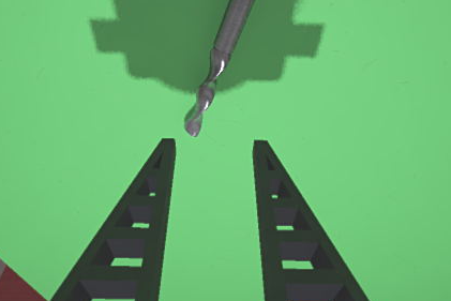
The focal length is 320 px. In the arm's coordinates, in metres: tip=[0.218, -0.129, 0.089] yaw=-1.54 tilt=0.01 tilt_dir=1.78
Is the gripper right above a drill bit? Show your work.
Drill bit: at (232, 24)
Going straight down, the gripper lands at: (216, 48)
Offset right in the image ≈ 0.007 m
Offset up in the image ≈ 0.014 m
Image right, in the arm's axes = (cos(yaw), sin(yaw)) = (cos(-1.54), sin(-1.54)) = (0.031, -1.000)
Image up, in the arm's axes = (-sin(yaw), cos(yaw)) = (1.000, 0.031)
Move = offset right * image right + offset up * image up = 0.007 * (0.031, -1.000) + 0.014 * (1.000, 0.031) = (0.014, -0.007) m
Target = tip + move = (0.218, -0.129) + (0.014, -0.007) = (0.232, -0.136) m
Distance to move = sqrt(0.014^2 + (-0.007)^2) = 0.016 m
Lined up (within 0.02 m)? 0.016 < 0.02, so yes
